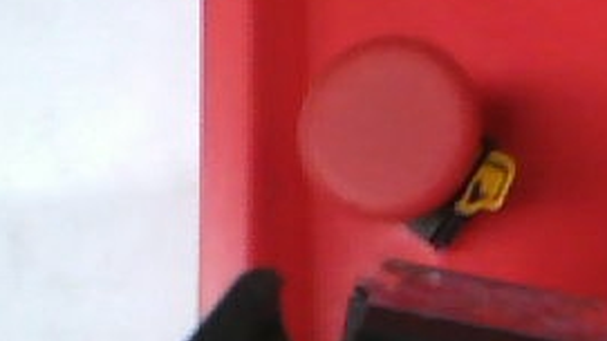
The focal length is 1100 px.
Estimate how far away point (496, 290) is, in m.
0.124
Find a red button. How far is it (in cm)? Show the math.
Location: (393, 140)
Edge pixels: (344, 203), (440, 51)
Apparent span = sqrt((440 - 344)^2 + (203 - 51)^2) = 180 px
Real span: about 3.7 cm
Depth = focal length * real span / apparent span = 1100 * 3.7 / 180 = 22.6 cm
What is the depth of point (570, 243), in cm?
29.5
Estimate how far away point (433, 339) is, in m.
0.108
